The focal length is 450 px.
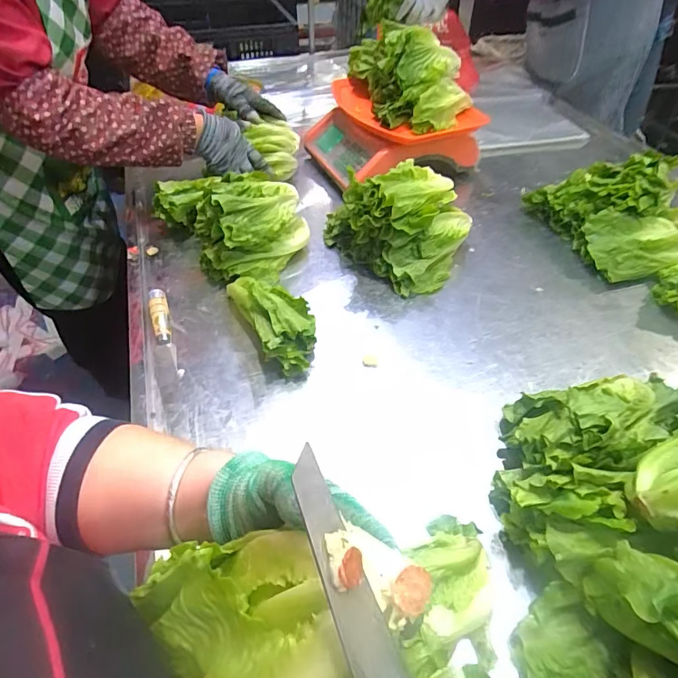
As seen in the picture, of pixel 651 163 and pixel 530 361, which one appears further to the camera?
pixel 651 163

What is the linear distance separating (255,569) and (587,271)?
2.379 feet

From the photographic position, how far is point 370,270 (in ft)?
2.43

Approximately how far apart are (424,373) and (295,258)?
299 mm

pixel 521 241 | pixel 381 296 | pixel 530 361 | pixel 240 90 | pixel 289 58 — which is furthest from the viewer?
pixel 289 58

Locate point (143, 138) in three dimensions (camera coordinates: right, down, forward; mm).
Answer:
(-317, -325, 734)

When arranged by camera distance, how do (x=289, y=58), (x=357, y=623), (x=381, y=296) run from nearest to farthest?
1. (x=357, y=623)
2. (x=381, y=296)
3. (x=289, y=58)

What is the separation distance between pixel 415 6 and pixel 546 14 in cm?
35.8

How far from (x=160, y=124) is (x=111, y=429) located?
0.59 m

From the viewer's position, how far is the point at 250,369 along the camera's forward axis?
59.5 cm

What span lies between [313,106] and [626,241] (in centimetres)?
85.3

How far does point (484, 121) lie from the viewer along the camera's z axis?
33.06 inches

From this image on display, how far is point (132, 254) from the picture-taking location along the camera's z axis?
0.74 meters

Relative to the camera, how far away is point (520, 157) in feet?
3.39

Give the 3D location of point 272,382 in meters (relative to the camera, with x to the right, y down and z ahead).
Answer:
(-0.084, 0.055, 0.577)

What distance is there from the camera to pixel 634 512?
38.7cm

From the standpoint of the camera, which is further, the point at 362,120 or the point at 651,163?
the point at 362,120

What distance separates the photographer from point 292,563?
0.22 meters

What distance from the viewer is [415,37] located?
0.79 metres

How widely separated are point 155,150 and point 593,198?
0.74m

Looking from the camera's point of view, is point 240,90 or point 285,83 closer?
point 240,90

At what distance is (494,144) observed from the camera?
102.7 cm

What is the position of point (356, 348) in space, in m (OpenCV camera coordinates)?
(0.024, 0.013, 0.631)
